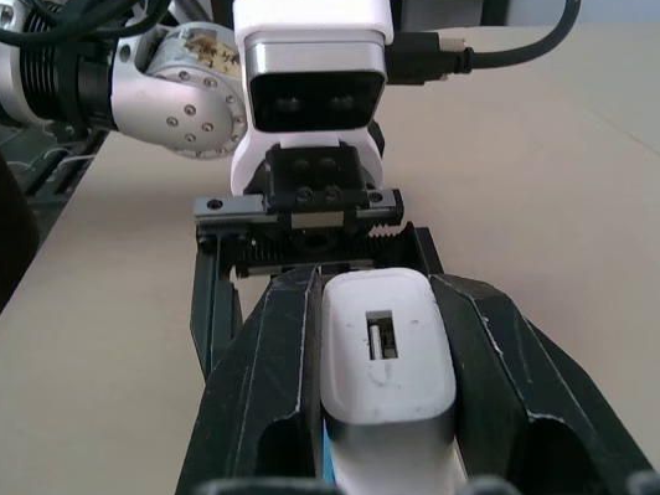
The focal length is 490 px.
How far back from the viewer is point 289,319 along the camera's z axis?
2.93 inches

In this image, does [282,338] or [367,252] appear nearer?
[282,338]

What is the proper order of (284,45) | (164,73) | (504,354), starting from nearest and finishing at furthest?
1. (504,354)
2. (284,45)
3. (164,73)

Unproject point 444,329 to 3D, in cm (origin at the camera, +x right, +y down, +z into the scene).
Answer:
(2.0, 1.4, 8.5)

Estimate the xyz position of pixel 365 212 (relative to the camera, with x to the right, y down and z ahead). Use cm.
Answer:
(1.3, -1.2, 17.3)

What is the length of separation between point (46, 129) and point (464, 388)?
10.62 inches

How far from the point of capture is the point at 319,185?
0.174m

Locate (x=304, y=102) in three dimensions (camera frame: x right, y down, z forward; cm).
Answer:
(-0.8, -4.7, 15.6)

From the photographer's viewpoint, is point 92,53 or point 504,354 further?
point 92,53

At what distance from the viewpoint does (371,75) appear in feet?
0.478

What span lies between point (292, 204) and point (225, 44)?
0.115 meters

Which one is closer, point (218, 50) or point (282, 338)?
point (282, 338)

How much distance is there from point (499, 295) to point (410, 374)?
0.061 feet

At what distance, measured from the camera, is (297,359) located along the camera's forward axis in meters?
0.065

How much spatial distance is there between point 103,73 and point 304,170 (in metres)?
0.129

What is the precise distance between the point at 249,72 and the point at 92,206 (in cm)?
23.4

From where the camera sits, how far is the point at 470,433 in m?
0.073

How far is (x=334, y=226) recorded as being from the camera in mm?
176

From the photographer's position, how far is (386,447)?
0.077m

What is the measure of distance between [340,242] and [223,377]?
122 mm

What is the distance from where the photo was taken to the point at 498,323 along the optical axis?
70mm

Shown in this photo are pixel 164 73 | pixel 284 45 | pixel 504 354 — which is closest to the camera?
pixel 504 354

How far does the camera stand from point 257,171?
0.646 ft
